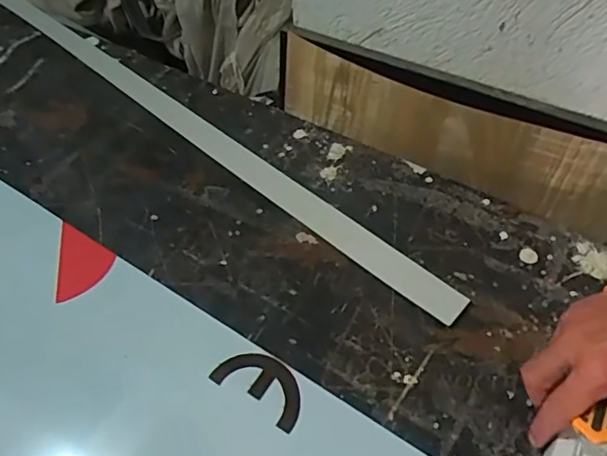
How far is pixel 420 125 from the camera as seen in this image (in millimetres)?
625

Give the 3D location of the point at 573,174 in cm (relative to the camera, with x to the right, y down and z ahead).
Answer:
(29.1, -5.8, 57.9)

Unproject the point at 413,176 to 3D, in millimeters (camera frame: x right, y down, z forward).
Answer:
(124, -57, 599)

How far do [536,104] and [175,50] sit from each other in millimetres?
707

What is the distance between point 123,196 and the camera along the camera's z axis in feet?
1.991

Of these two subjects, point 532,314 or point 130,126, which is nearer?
point 532,314

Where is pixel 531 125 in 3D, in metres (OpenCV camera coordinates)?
(0.239, -0.107, 0.560)

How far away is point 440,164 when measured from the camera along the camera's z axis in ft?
2.124

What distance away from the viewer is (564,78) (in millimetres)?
566

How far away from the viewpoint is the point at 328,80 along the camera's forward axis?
0.668 m

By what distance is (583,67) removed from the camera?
0.548m

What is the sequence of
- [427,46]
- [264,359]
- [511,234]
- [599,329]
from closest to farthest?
[599,329], [264,359], [511,234], [427,46]

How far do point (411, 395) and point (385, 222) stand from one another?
7.18 inches

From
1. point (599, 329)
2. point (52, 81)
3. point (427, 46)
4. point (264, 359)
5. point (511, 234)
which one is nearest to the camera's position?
point (599, 329)

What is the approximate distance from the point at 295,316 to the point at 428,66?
340mm

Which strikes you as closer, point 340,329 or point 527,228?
point 340,329

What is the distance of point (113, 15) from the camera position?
1.038m

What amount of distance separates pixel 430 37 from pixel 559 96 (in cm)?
15.5

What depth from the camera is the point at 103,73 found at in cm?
75.1

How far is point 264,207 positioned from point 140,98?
265mm

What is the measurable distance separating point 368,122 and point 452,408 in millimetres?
357

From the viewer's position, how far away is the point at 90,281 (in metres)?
0.534
